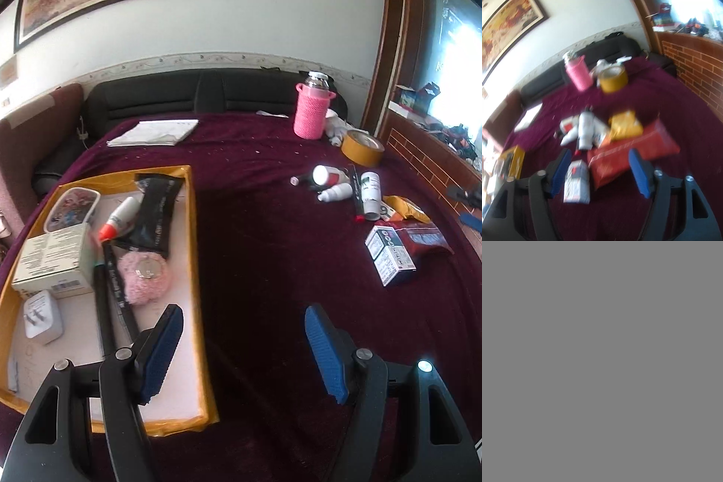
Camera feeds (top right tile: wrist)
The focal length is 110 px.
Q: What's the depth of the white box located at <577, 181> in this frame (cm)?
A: roughly 17.5 cm
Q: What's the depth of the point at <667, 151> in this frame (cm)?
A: roughly 16.3 cm
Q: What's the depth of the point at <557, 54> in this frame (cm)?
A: roughly 129.8 cm
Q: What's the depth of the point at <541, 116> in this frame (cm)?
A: roughly 51.1 cm
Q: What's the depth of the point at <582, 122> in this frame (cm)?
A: roughly 26.2 cm
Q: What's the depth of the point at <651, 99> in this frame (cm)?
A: roughly 29.9 cm
